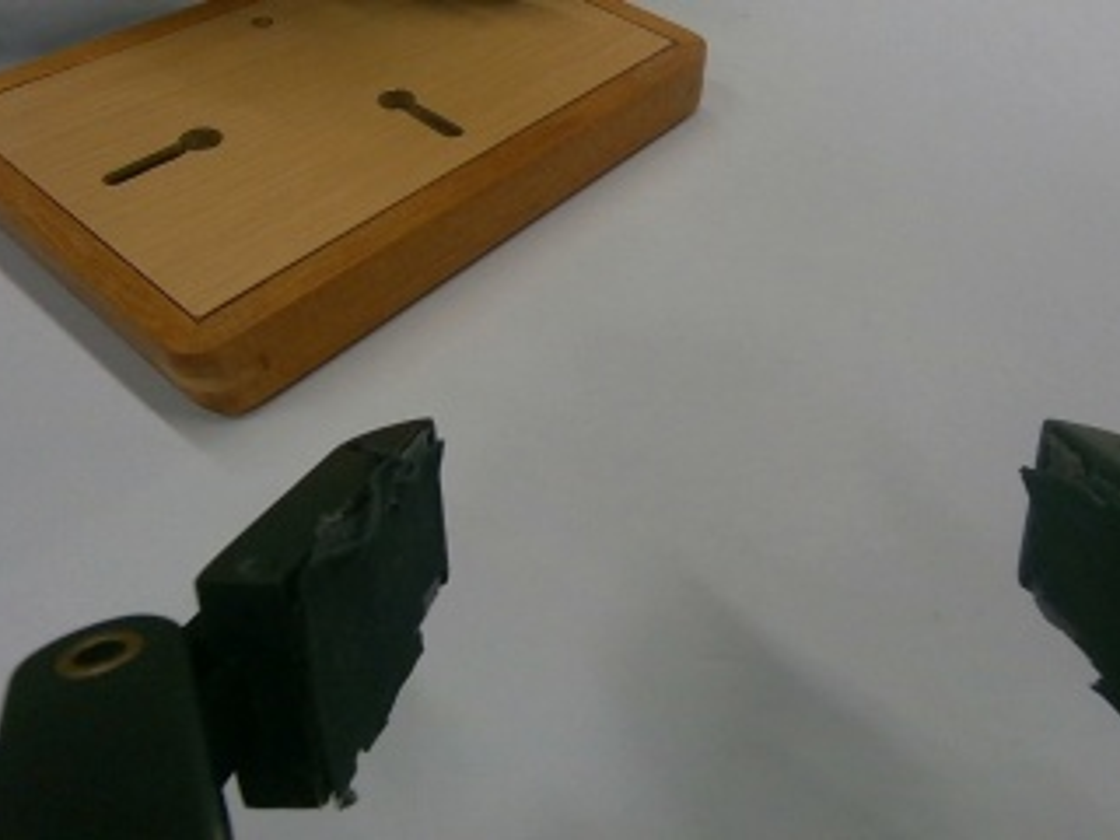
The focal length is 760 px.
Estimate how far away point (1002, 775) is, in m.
0.13
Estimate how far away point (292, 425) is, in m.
0.16
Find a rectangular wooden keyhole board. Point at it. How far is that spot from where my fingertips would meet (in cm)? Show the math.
Where the fingertips would meet: at (726, 477), depth ≈ 11.2 cm
Rectangular wooden keyhole board: at (257, 162), depth ≈ 17.6 cm
Forward = object depth - fingertip depth = 17.6 - 11.2 = 6.4 cm
Right of the fingertips ≈ -10.4 cm
Down from the fingertips ≈ -6.9 cm
Straight-line distance = √(forward² + right² + down²) = √(6.4² + (-10.4)² + (-6.9)²) = 14.0 cm
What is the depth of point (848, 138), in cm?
23.8
